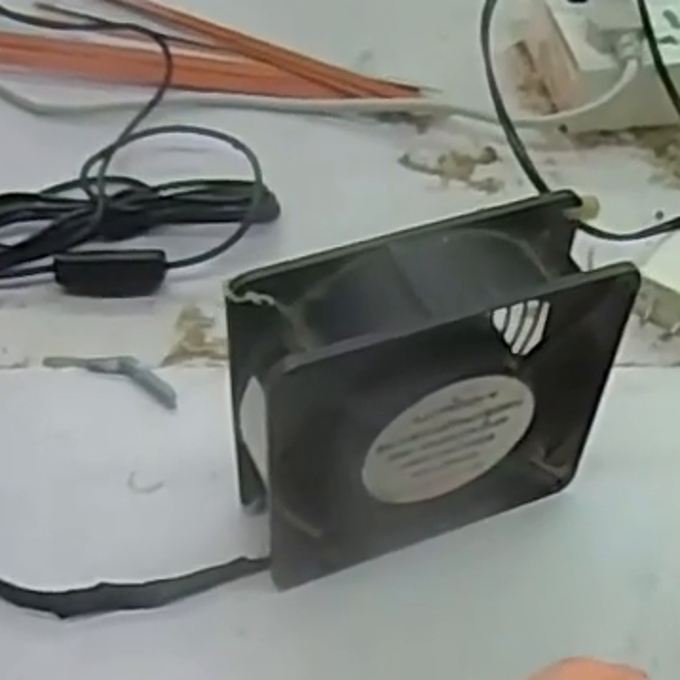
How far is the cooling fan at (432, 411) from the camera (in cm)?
35.4
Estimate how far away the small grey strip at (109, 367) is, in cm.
42.7
